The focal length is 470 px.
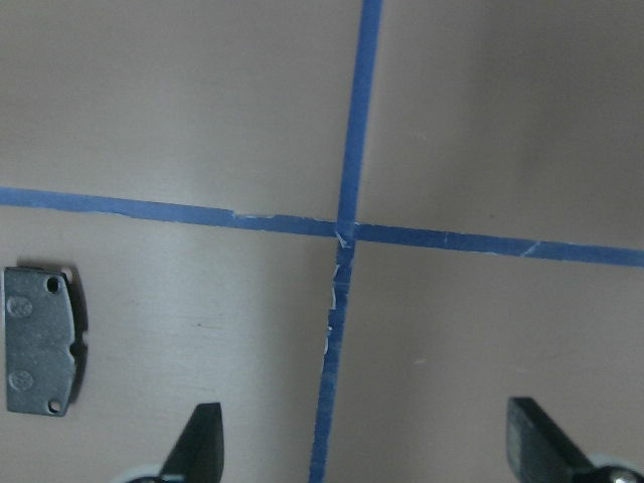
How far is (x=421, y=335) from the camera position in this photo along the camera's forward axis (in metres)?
0.271

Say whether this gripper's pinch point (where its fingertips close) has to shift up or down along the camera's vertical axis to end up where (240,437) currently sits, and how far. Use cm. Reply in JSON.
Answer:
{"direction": "down", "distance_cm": 6.2}

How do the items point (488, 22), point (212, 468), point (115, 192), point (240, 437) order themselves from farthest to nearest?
point (240, 437), point (115, 192), point (488, 22), point (212, 468)

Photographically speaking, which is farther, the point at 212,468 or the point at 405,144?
the point at 405,144

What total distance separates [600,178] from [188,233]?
0.742ft

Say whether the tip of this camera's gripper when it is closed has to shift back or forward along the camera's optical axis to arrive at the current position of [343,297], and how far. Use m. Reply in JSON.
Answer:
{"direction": "forward", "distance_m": 0.107}

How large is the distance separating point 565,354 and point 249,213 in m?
0.200

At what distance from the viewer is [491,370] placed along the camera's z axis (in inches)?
10.83

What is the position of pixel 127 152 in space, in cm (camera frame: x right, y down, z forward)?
(-10.6, -4.9, 25.1)

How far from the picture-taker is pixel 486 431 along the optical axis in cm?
28.4

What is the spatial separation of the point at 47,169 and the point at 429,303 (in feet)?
0.734

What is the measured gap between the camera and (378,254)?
261 millimetres

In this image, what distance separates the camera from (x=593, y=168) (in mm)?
250

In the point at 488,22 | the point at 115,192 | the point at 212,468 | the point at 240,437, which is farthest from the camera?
the point at 240,437

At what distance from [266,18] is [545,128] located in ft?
0.511

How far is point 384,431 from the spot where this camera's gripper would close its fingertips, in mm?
139

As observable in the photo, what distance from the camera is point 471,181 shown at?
0.827 feet

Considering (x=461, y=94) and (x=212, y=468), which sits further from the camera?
(x=461, y=94)

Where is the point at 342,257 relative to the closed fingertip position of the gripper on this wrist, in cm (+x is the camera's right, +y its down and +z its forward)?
(-0.2, -5.0, 10.2)

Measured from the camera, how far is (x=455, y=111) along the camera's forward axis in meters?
0.244

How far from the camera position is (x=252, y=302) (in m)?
0.268

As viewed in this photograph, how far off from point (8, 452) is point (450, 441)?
10.87 inches

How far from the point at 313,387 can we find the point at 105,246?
145 millimetres

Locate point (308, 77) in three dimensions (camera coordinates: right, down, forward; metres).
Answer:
(-0.008, -0.086, 0.242)

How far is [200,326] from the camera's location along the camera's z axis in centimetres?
27.2

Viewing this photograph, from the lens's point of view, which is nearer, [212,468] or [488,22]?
[212,468]

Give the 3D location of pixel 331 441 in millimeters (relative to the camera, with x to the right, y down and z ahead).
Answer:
(4, 121, 286)
